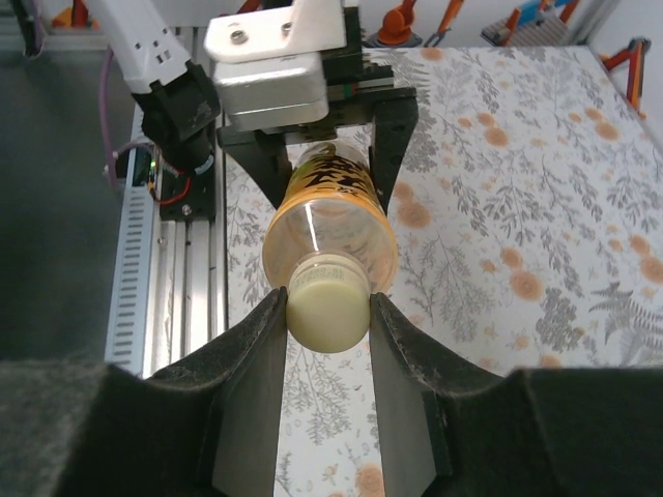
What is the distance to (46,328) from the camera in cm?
45.2

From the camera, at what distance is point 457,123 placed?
664 millimetres

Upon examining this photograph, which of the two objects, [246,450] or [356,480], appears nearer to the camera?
[246,450]

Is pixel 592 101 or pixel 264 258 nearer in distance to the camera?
pixel 264 258

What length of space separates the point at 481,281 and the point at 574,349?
13.5cm

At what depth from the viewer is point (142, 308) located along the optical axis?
472 millimetres

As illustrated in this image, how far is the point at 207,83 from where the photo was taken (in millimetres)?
465

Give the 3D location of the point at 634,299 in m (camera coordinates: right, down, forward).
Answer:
(0.397, 0.070, 0.532)

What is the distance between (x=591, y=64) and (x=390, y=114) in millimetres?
790

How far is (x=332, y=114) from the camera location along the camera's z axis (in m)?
0.231

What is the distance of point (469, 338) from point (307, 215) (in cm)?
38.0

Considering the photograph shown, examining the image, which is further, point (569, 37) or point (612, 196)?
point (569, 37)

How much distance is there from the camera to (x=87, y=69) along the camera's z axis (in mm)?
657

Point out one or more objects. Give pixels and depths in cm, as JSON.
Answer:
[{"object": "pale yellow bottle cap", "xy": [329, 307], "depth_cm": 13.7}]

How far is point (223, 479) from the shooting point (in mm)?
69

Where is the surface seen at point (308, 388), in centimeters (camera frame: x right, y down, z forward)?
(-2.8, 15.5, 44.4)

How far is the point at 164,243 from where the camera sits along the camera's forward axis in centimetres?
51.3

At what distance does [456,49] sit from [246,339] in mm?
815
